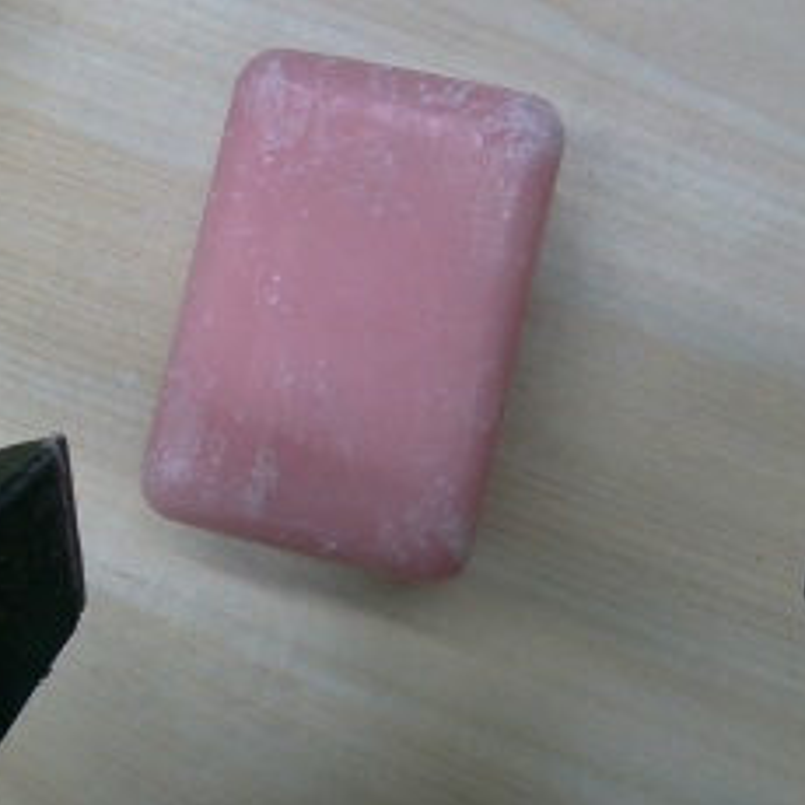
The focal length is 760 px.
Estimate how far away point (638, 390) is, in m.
0.138
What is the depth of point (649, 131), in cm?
14.0
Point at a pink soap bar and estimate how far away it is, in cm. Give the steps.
Pixel: (376, 215)
Edge pixels: (296, 549), (411, 73)
Size in the image = sqrt((411 - 296)^2 + (549 - 73)^2) = 490 px
Physical size: about 7.4 cm
Distance = focal length * physical size / size in the image = 760 * 7.4 / 490 = 11.5 cm
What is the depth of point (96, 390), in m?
0.148
